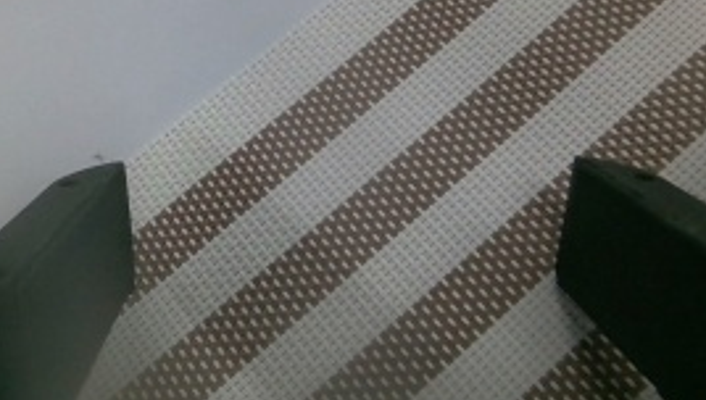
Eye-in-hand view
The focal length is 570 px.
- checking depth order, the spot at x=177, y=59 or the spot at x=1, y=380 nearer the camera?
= spot at x=1, y=380
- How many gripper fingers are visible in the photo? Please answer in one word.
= Two
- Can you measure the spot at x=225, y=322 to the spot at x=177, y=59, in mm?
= 59
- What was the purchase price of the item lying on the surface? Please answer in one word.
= Unknown
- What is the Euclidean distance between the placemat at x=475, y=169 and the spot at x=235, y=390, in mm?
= 61
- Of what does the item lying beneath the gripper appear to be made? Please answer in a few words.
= Woven synthetic or textile material
